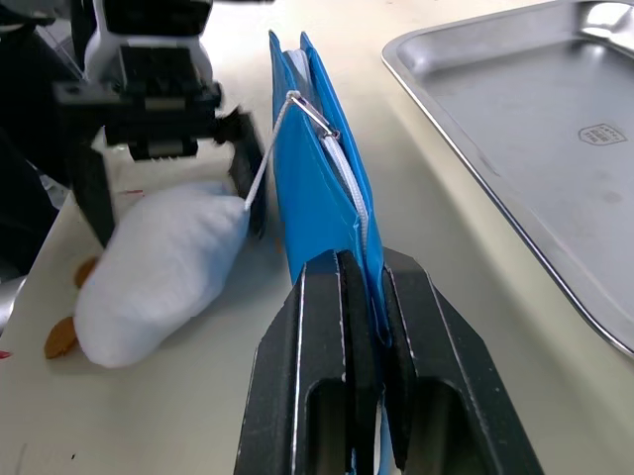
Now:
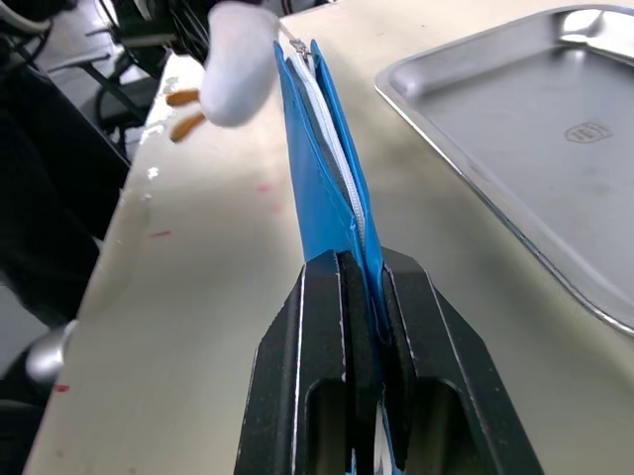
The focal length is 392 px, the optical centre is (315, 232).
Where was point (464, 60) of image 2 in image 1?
[478, 41]
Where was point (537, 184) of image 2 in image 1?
[545, 184]
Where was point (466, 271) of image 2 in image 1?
[462, 271]
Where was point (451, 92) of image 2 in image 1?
[461, 74]
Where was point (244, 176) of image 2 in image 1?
hidden
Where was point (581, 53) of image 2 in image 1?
[601, 49]
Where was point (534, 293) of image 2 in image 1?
[533, 303]
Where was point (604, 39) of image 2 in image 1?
[628, 36]
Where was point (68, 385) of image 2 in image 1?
[11, 352]
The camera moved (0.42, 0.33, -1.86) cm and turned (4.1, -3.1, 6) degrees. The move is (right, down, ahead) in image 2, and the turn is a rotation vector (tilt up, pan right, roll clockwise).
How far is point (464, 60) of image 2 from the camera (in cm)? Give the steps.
Match in image 1: (478, 41)
Lens distortion: small
Corrected for the turn = (478, 41) rotated by (-4.1, 3.1, -6) degrees = (478, 54)
Disparity in x = 478 - 464 = 14 px
Pixels from centre = 478 - 315 = 163 px
Depth = (focal length * move right - pixels from centre * move ahead) / disparity = (392 * 0.42 - 163 * (-1.86)) / 14 = (164.64 - (-303.18)) / 14 = 467.82 / 14 = 33.4 cm
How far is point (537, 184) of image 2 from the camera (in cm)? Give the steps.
Match in image 1: (545, 184)
Lens distortion: small
Corrected for the turn = (545, 184) rotated by (-4.1, 3.1, -6) degrees = (567, 186)
Disparity in x = 567 - 537 = 30 px
Pixels from centre = 567 - 315 = 252 px
Depth = (focal length * move right - pixels from centre * move ahead) / disparity = (392 * 0.42 - 252 * (-1.86)) / 30 = (164.64 - (-468.72)) / 30 = 633.36 / 30 = 21.1 cm
